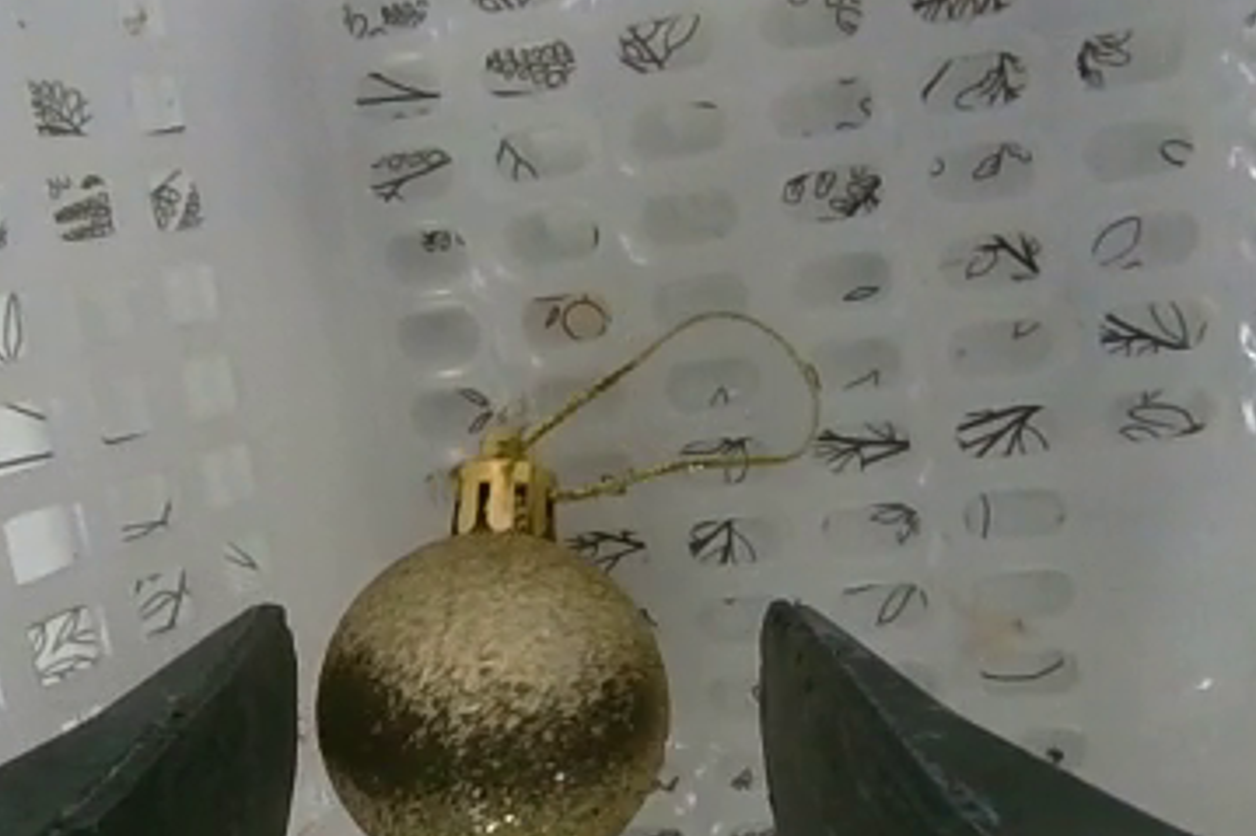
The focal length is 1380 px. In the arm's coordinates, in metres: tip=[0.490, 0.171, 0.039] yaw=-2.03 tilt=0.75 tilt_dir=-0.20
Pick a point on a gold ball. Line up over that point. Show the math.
Gold ball: pixel (495, 683)
Where the gripper would land: (518, 647)
Error right in the image ≈ 0.002 m
Error up in the image ≈ 0.002 m
Image right, in the arm's axes = (cos(yaw), sin(yaw)) = (cos(-2.03), sin(-2.03)) = (-0.443, -0.896)
Image up, in the arm's axes = (-sin(yaw), cos(yaw)) = (0.896, -0.443)
Move = error right × image right + error up × image up = 0.002 × (-0.443, -0.896) + 0.002 × (0.896, -0.443) = (0.001, -0.003) m
Goal = tip + move = (0.490, 0.171) + (0.001, -0.003) = (0.491, 0.168) m
Length of the move = √(0.001² + (-0.003)²) = 0.003 m
Lined up already (within 0.02 m)? 0.003 < 0.02, so yes
